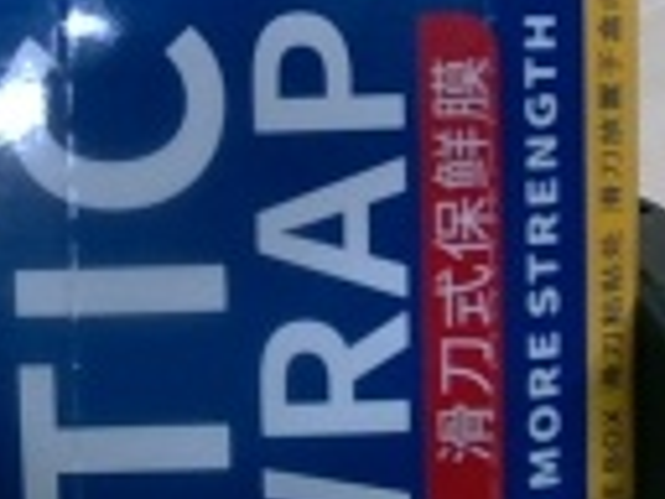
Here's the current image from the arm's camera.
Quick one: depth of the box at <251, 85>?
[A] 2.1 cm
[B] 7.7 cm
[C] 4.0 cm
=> B
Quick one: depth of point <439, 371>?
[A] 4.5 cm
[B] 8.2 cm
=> B
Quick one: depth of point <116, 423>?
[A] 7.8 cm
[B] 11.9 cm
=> A
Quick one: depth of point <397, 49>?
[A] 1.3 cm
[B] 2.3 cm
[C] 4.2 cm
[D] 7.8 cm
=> D
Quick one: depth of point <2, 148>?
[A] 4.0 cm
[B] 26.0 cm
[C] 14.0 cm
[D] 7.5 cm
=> D
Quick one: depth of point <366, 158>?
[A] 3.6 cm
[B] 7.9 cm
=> B
